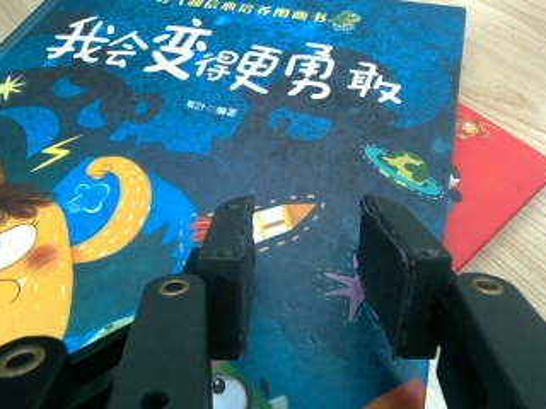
camera depth of the point at [222, 89] = 15.7 cm
the point at [139, 106] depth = 15.5 cm
range to the point at [125, 45] = 17.7 cm
nearer of the point at [526, 198] and the point at [386, 367] = the point at [386, 367]
depth to the point at [82, 287] = 11.7 cm
